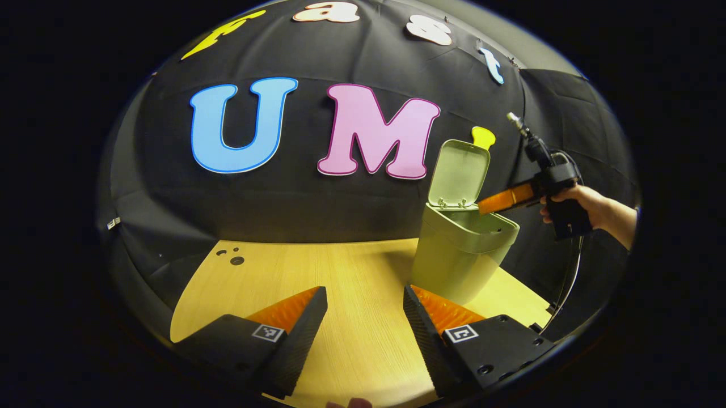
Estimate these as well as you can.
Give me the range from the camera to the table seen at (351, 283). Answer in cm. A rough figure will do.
48 centimeters
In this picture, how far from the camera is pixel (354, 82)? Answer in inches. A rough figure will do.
15 inches
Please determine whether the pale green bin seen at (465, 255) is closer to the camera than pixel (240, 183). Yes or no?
yes
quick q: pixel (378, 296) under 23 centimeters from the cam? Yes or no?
no
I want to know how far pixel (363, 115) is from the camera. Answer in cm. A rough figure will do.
44 centimeters
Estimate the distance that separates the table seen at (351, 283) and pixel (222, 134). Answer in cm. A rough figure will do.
60 centimeters
